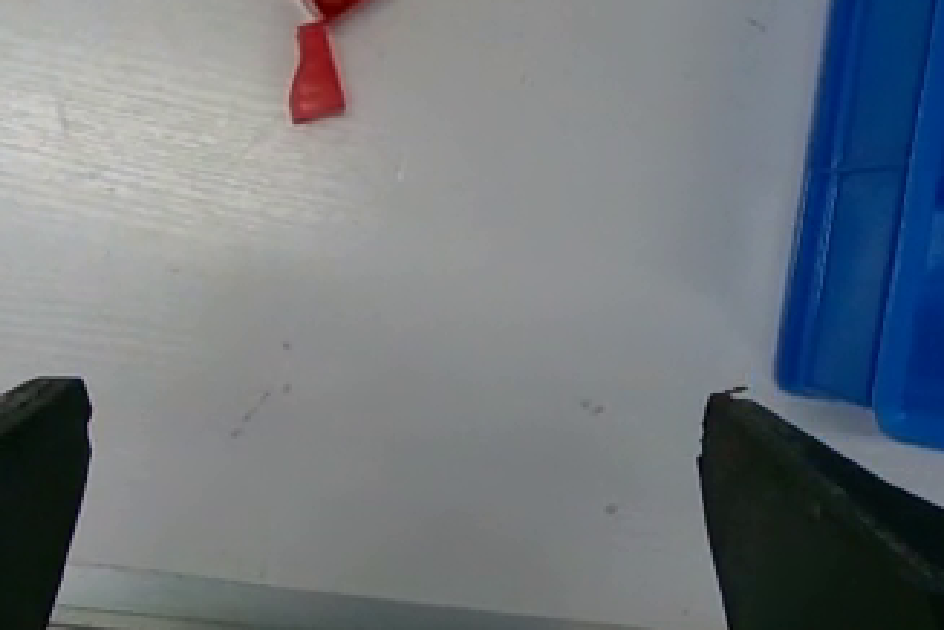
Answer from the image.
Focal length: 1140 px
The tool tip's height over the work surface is 27 centimeters.
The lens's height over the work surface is 42 centimeters.
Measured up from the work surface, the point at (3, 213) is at 0 centimeters.
